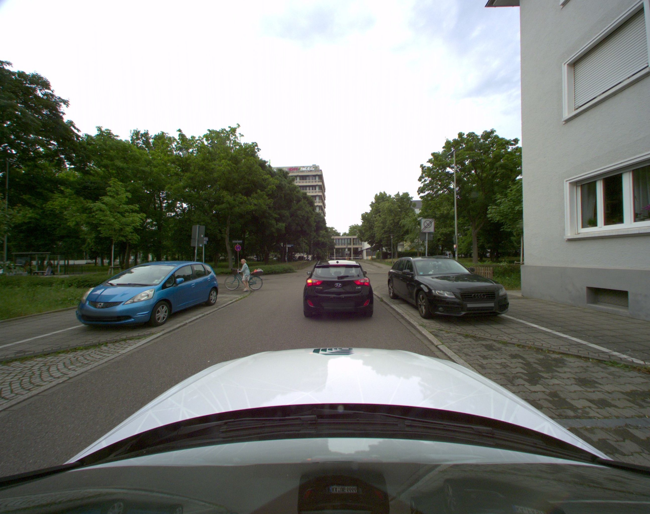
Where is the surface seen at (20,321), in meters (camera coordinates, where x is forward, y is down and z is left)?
(6.00, 1.60, 7.62)

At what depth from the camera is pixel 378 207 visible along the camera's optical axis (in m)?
48.3

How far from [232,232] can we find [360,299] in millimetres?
27278

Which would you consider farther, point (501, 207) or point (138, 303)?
point (501, 207)

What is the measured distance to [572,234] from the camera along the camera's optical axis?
21.2 feet

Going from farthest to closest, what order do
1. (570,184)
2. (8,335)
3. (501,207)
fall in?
(501,207), (570,184), (8,335)

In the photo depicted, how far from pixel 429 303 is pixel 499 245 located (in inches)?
1232

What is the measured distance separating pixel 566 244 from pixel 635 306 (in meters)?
2.01

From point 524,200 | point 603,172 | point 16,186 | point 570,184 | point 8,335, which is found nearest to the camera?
point 8,335

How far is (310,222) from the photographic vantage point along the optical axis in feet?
98.1

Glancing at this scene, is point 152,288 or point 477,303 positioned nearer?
point 477,303

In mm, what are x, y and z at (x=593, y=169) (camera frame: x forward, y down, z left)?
(5796, -2016, -6291)

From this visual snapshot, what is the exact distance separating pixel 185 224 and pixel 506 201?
95.0 ft

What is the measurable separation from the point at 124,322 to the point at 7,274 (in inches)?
185

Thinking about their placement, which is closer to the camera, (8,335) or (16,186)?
(8,335)

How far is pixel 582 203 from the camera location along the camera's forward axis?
21.5 ft

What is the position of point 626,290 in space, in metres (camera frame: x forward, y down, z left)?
(5.12, 0.73, -6.25)

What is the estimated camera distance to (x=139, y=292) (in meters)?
5.59

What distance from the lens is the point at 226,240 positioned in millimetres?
24786

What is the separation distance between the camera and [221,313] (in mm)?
7145

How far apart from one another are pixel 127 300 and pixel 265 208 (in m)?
19.4

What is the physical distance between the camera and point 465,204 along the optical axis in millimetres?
23806

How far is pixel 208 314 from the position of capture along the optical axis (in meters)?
7.18
